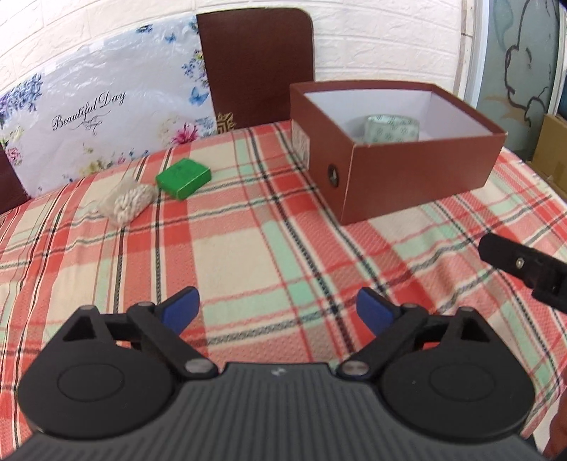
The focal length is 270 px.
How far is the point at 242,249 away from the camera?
10.27 inches

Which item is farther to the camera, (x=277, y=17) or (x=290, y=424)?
(x=277, y=17)

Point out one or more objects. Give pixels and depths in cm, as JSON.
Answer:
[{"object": "floral plastic bag", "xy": [99, 117], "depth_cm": 36.5}, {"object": "plaid tablecloth", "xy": [248, 231], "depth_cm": 27.9}]

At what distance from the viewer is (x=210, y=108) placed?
43.1 centimetres

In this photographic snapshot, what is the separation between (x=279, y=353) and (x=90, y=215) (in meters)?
0.32

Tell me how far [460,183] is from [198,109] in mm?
437

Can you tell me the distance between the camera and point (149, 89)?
37.1cm

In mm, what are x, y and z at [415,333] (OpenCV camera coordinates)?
(47, 35, 75)

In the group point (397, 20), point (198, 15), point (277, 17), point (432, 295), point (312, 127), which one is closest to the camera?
point (432, 295)

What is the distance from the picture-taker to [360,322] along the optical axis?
19.7 cm

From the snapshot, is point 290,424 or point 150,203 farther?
point 150,203

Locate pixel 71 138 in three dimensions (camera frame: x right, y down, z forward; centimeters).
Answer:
(-38.5, -17.1, 36.5)

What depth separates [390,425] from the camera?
0.133ft

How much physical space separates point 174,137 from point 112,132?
122mm

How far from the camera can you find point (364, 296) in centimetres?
12.8

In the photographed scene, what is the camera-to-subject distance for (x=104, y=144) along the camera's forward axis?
40.1 centimetres

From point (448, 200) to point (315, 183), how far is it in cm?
18.3

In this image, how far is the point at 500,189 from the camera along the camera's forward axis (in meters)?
0.31
